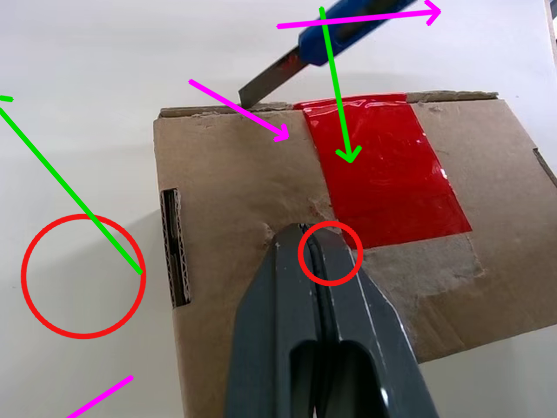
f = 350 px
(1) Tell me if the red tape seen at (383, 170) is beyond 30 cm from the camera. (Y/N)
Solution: N
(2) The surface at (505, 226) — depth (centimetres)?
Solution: Roughly 11.5 cm.
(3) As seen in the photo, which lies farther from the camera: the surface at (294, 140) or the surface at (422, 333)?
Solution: The surface at (294, 140) is farther.
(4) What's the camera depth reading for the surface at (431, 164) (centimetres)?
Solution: 12.3 cm.
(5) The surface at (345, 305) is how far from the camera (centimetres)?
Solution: Roughly 6.2 cm.
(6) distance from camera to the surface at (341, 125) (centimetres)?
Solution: Depth: 12.5 cm.
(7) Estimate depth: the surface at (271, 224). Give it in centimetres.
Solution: Looks like 10.4 cm.
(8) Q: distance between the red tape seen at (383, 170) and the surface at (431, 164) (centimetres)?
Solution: I get 1.9 cm.
